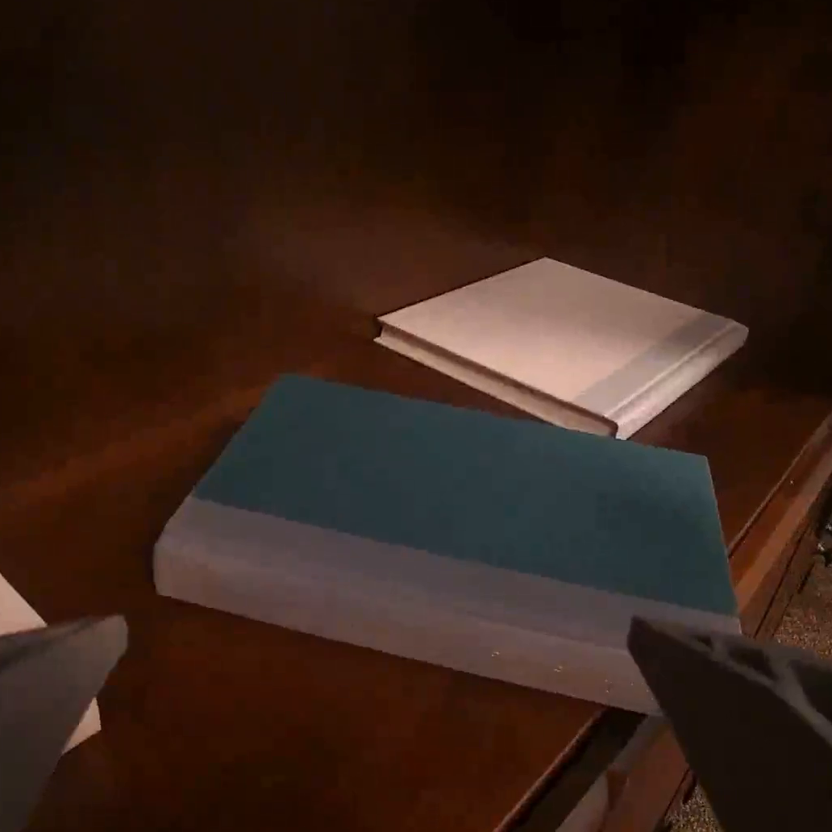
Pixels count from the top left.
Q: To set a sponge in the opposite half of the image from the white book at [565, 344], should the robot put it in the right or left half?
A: left
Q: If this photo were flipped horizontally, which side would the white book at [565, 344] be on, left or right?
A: left
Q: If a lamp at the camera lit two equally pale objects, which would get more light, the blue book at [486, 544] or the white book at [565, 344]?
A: the blue book
